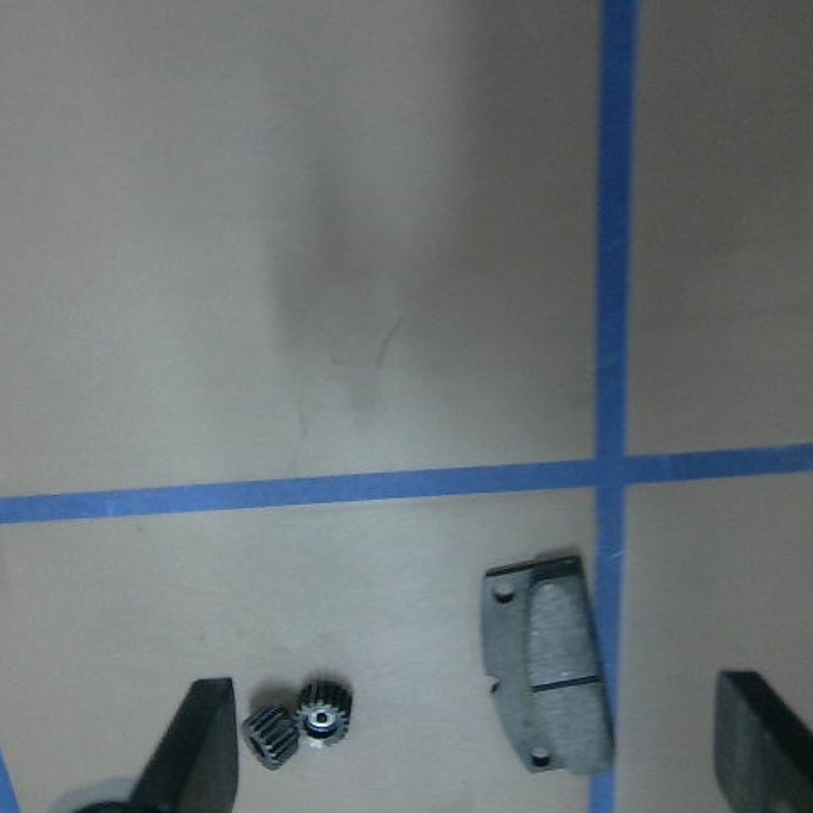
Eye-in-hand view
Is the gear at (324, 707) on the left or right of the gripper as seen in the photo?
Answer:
left
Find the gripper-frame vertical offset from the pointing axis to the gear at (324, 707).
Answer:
2.6 inches down
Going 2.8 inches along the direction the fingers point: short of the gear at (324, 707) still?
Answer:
yes
